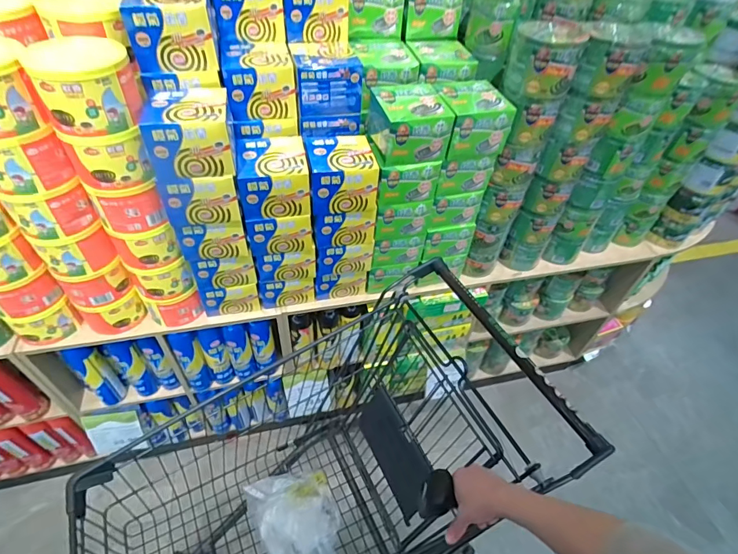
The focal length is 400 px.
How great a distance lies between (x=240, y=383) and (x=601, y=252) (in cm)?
127.5

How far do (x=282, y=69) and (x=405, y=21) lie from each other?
34.4 cm

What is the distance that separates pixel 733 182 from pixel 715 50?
1.288ft

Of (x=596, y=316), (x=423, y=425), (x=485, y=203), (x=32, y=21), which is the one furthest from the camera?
(x=596, y=316)

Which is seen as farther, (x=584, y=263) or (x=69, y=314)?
(x=584, y=263)

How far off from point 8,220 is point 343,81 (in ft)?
2.274

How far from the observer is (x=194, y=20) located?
0.679m

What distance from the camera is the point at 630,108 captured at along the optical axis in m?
0.903

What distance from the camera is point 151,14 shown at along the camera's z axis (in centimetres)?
66.0

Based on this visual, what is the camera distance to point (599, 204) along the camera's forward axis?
113.1 cm

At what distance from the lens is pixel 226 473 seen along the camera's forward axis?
1.060 metres

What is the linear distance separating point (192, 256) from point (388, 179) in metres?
0.457

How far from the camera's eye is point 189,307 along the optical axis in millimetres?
1012

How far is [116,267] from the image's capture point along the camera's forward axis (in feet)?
2.930

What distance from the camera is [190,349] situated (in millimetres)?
1113

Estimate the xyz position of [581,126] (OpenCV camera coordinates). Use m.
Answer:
(0.473, -0.334, 0.898)

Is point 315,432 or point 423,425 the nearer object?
point 423,425

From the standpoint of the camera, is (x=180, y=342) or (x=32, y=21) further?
(x=180, y=342)

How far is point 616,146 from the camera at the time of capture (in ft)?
3.222

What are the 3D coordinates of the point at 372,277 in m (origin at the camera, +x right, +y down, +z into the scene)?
(0.009, 0.002, 1.106)

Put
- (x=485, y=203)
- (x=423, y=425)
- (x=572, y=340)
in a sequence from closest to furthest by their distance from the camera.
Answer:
(x=423, y=425)
(x=485, y=203)
(x=572, y=340)

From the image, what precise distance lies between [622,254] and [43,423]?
194.4cm

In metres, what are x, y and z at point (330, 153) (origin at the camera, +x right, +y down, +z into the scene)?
(-0.079, -0.254, 0.830)
